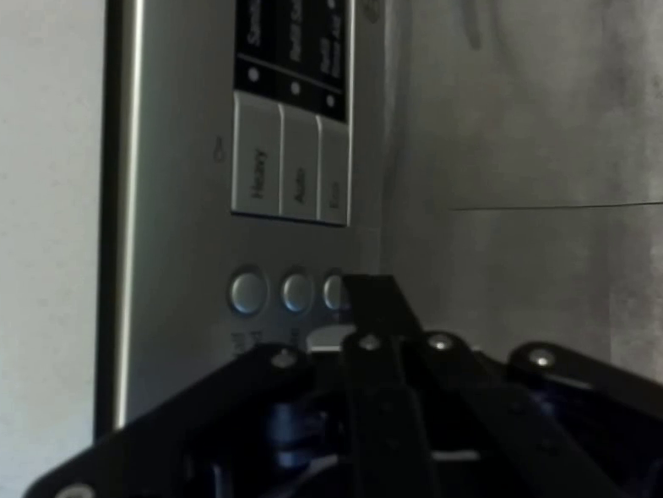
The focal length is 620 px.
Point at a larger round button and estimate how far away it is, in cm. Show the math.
Position in the image: (247, 291)
Opposite edges: (248, 271), (248, 314)
Apparent size = 314 - 271 = 43 px
Physical size ≈ 1.0 cm
Depth = focal length · physical size / apparent size = 620 · 1.0 / 43 = 14.4 cm
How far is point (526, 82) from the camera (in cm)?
88.1
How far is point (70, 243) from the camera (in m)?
0.116
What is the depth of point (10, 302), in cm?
10.7
